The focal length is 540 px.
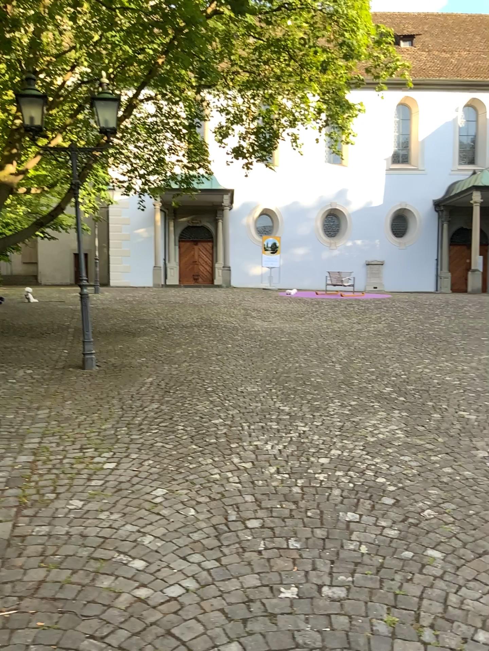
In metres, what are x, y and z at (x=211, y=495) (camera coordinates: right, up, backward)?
(-0.18, -1.02, -3.12)

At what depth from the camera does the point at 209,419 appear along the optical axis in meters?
4.65

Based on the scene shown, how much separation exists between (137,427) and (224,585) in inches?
92.7

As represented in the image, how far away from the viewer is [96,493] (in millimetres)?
3184

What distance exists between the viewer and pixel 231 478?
3373 millimetres

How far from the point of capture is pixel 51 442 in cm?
410

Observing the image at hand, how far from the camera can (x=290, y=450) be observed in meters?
3.87

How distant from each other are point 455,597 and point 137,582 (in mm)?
1296

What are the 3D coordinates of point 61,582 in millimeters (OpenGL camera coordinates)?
(-770, -1117, -2297)

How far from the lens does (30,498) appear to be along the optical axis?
10.3 feet

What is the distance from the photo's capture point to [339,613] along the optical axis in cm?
208

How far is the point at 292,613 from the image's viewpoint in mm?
2086

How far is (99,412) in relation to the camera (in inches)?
193

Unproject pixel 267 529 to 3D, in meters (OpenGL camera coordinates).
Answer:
(0.12, -1.06, -2.73)
